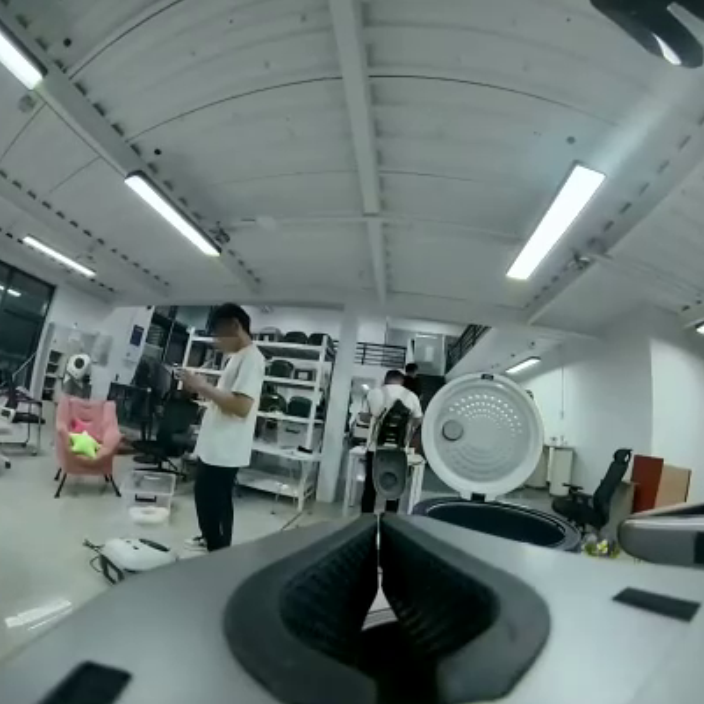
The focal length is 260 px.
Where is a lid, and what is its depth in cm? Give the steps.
Location: (481, 432)
Endpoints: (481, 374), (481, 492)
Size in pixels = 492 - 374 = 118 px
Actual size ≈ 25.4 cm
Depth = focal length * actual size / size in pixels = 260 * 25.4 / 118 = 56.0 cm
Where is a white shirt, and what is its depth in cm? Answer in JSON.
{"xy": [223, 445], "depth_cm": 121.0}
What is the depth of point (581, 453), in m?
3.196
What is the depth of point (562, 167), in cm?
124.2
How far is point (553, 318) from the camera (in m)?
3.191
